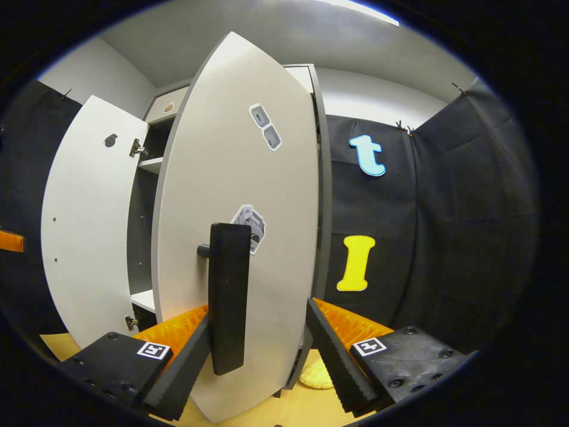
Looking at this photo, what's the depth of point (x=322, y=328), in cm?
10cm
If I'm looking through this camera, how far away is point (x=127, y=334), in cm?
29cm
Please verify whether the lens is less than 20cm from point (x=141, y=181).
No
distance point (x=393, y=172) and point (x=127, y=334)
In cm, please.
139cm
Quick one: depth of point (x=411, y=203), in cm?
87cm
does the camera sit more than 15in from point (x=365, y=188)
Yes
